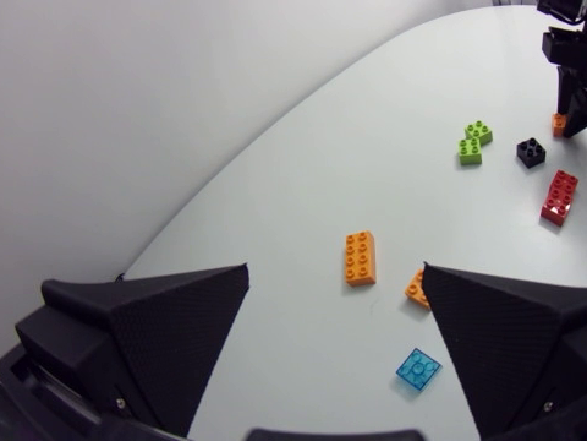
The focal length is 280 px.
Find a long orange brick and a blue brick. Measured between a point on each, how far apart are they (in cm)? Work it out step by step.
Long orange brick: pixel (361, 256), depth ≈ 31.8 cm
Blue brick: pixel (417, 369), depth ≈ 21.3 cm
Offset in the image plane ≈ 10.0 cm
Depth offset = 31.8 - 21.3 = 10.5 cm
Distance = sqrt(offset in the image plane^2 + depth offset^2) = sqrt(10.0^2 + 10.5^2) = 14.5 cm
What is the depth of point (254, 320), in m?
0.35
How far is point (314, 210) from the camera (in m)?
0.43
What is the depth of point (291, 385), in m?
0.27
